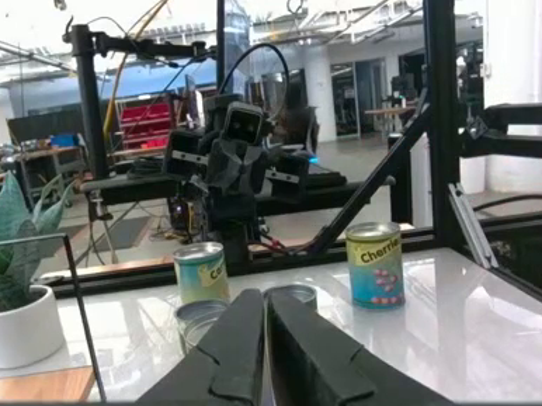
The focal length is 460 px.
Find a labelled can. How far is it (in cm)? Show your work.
Pixel: (374, 238)
Opposite edges: (349, 267), (402, 264)
Size in pixels = √((402 - 349)² + (267 - 264)²) = 53 px
Actual size ≈ 6.4 cm
Depth = focal length × actual size / size in pixels = 460 × 6.4 / 53 = 55.5 cm
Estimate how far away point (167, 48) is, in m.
1.312
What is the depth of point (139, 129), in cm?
428.8
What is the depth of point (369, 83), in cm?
467.8
